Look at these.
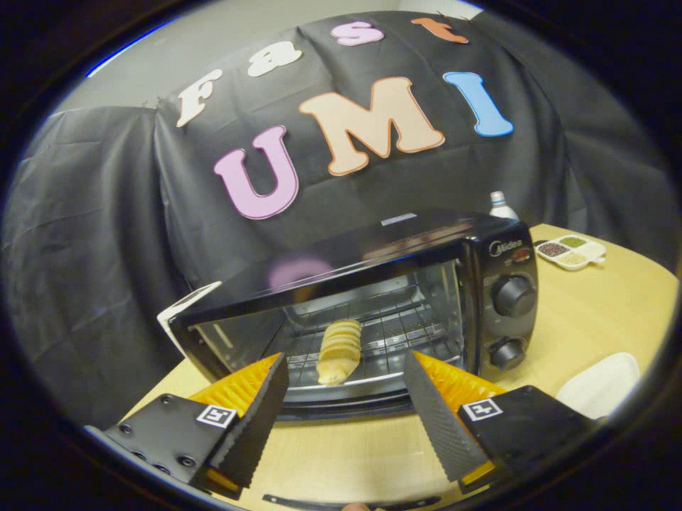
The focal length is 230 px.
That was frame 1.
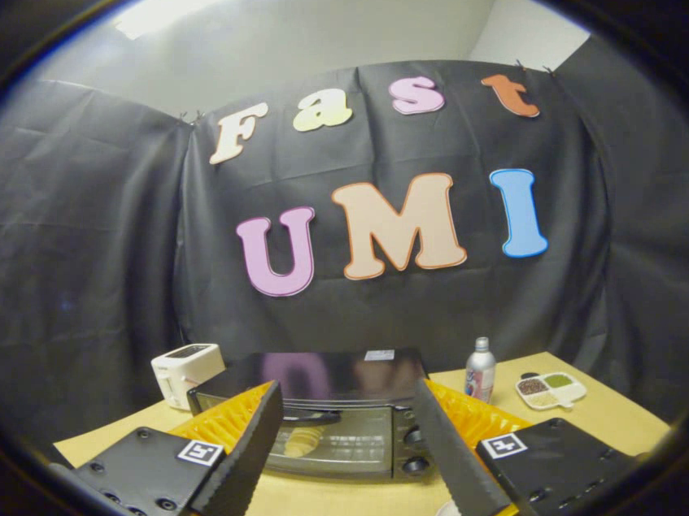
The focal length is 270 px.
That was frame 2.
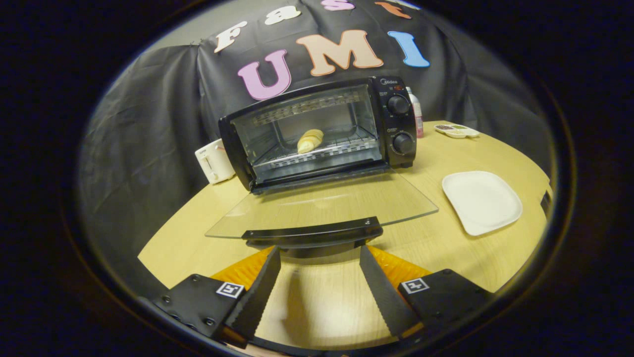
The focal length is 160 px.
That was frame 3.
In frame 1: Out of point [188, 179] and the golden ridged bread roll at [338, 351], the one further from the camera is point [188, 179].
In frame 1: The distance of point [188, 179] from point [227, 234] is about 321 millimeters.
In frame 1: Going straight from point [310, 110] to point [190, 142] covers 531 millimeters.
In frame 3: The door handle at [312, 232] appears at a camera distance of 136 millimeters.
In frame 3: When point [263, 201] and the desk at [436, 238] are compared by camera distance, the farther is point [263, 201].
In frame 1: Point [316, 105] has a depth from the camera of 539 millimeters.
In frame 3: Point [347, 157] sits 299 millimeters from the camera.
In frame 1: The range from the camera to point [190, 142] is 676 millimeters.
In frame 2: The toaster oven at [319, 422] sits 241 millimeters from the camera.
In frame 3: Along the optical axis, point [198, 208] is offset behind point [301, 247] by 226 millimeters.
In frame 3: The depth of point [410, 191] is 232 millimeters.
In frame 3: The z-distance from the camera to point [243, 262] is 103 millimeters.
